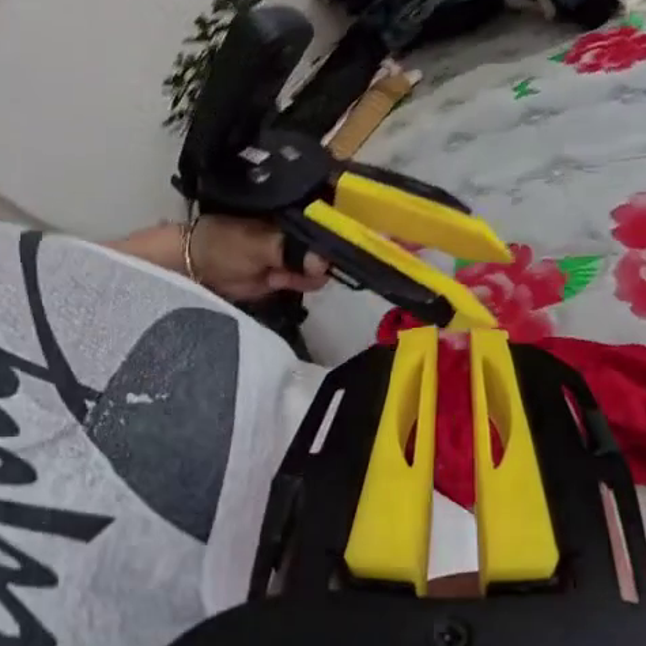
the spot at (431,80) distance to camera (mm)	917
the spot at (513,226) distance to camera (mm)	478
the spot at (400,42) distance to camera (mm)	1130
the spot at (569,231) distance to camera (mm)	401
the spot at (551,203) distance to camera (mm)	444
